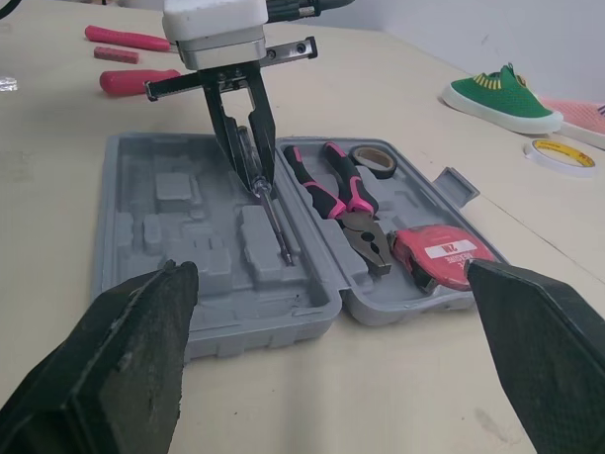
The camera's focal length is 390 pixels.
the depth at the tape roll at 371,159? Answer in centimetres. about 34.8 cm
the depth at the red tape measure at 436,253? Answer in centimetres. about 23.4 cm
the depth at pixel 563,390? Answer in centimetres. about 6.2 cm
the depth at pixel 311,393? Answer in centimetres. about 16.6 cm
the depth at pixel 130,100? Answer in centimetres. about 39.1 cm
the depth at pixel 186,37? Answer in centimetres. about 18.8 cm
